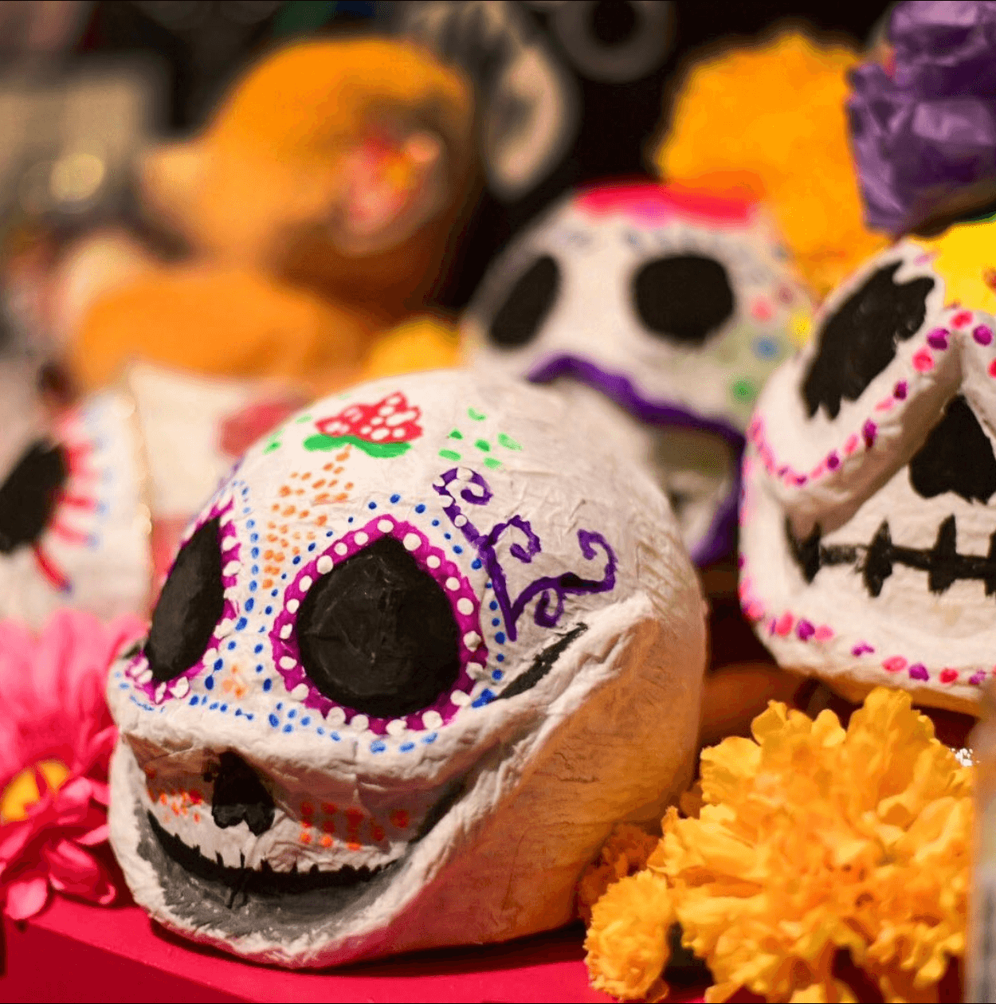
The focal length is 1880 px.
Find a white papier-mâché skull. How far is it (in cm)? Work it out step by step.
Position in the image: (405, 680)
Endpoints: (161, 921), (622, 463)
Size in pixels = sqrt((622 - 161)**2 + (921 - 463)**2) = 650 px
Real size ~ 15.4 cm
Depth = focal length * real size / size in pixels = 1880 * 15.4 / 650 = 44.5 cm
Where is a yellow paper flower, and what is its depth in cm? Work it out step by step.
Position in the image: (778, 145)
Endpoints: (720, 54), (854, 267)
Size in pixels = sqrt((854 - 720)**2 + (267 - 54)**2) = 252 px
Real size ~ 8.5 cm
Depth = focal length * real size / size in pixels = 1880 * 8.5 / 252 = 63.4 cm
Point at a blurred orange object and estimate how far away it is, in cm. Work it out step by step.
Position in the image: (296, 220)
Endpoints: (82, 386), (452, 72)
Size in pixels = sqrt((452 - 82)**2 + (386 - 72)**2) = 485 px
Real size ~ 19.8 cm
Depth = focal length * real size / size in pixels = 1880 * 19.8 / 485 = 76.8 cm
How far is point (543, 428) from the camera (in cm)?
47.6
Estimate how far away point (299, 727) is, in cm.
43.0
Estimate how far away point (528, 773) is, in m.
0.43
